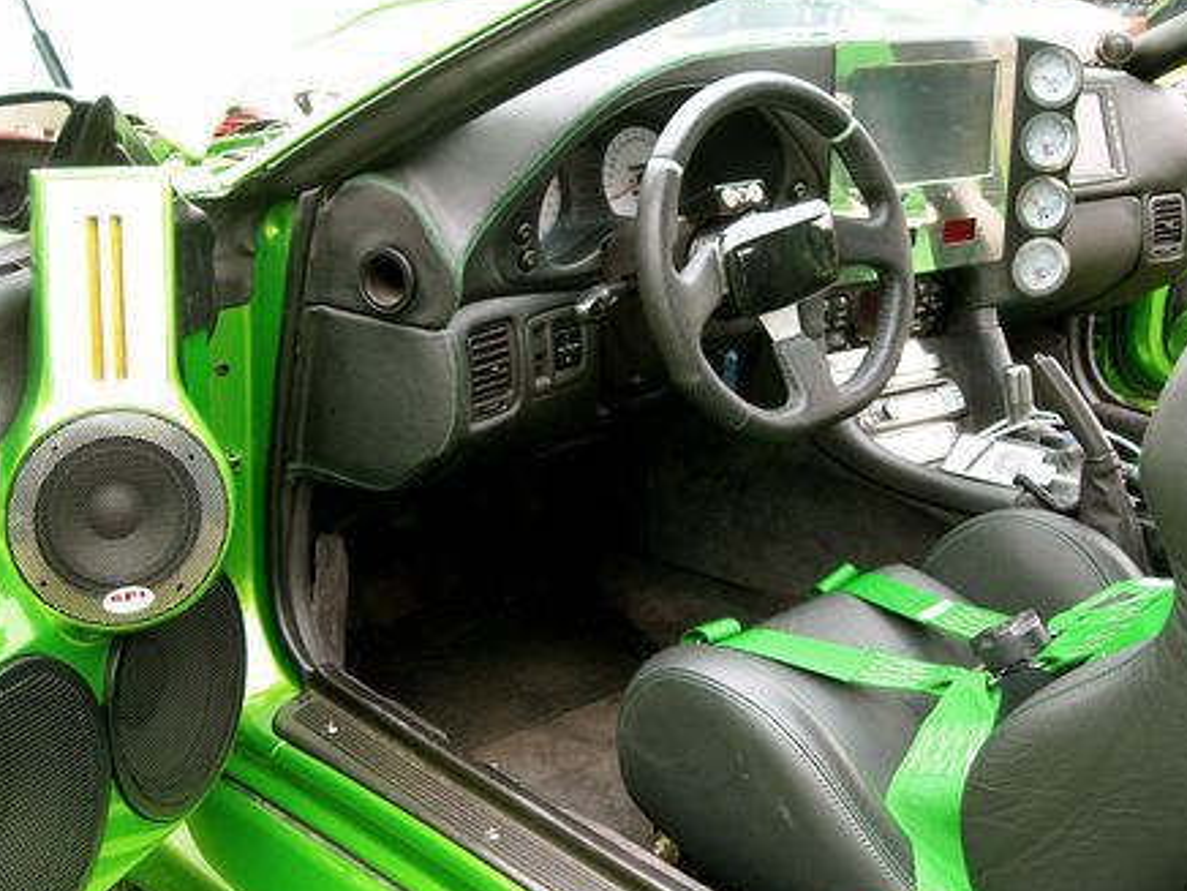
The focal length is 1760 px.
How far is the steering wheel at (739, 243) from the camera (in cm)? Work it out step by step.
Edge pixels: (773, 72), (775, 439)
Actual size ≈ 35.1 cm
Size in the image = √((775 - 773)² + (439 - 72)²) = 367 px
Distance = focal length × actual size / size in the image = 1760 × 35.1 / 367 = 168.3 cm
